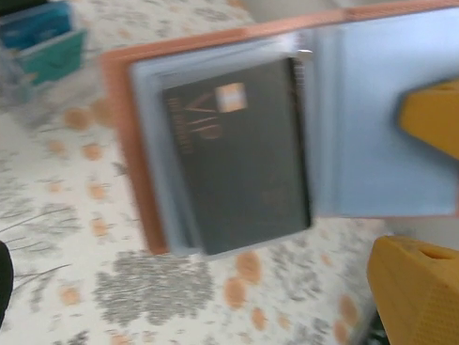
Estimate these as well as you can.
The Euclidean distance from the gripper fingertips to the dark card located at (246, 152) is 7 centimetres.
